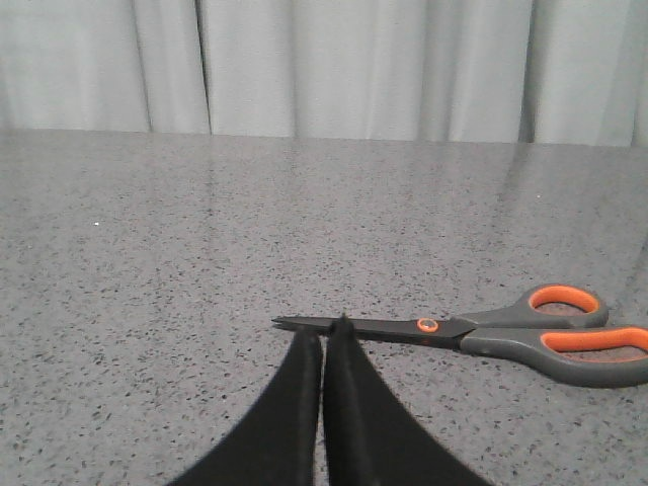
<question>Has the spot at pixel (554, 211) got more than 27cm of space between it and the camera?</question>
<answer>Yes.</answer>
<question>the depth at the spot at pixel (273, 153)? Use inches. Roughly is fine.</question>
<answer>22in.</answer>
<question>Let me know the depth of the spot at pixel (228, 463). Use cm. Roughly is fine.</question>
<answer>7cm.</answer>
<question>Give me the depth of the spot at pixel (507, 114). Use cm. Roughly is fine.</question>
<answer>65cm.</answer>
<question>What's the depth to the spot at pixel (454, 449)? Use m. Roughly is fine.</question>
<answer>0.20m.</answer>
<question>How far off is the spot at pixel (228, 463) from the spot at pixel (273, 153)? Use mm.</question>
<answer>513mm.</answer>
